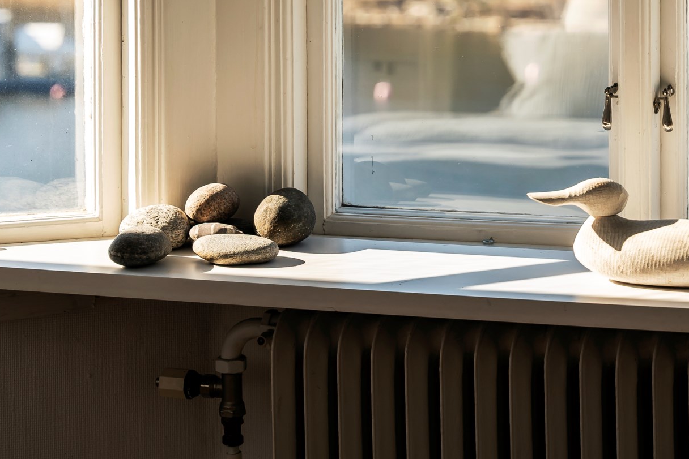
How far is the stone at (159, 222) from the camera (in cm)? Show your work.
Endpoints: (122, 220), (188, 241)
Actual size ≈ 9.0 cm
Apparent size = √((188 - 122)² + (241 - 220)²) = 69 px
Focal length ≈ 2910 px
Distance from the camera = focal length × actual size / apparent size = 2910 × 9.0 / 69 = 379.6 cm
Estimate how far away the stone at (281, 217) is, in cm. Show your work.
Endpoints: (253, 217), (316, 217)
Actual size ≈ 8.3 cm
Apparent size = 316 - 253 = 63 px
Distance from the camera = focal length × actual size / apparent size = 2910 × 8.3 / 63 = 383.4 cm
